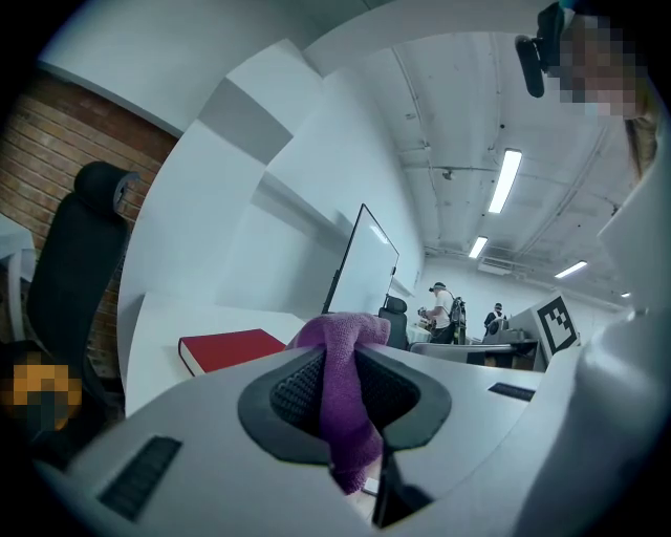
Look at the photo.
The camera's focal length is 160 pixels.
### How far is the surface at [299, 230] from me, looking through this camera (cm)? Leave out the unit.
113.2

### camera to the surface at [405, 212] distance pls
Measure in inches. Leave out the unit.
101.7

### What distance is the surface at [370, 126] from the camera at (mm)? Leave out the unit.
1319

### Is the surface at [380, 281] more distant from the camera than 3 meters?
No

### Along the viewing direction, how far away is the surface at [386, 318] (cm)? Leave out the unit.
140.7

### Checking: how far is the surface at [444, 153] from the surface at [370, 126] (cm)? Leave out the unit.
128.7

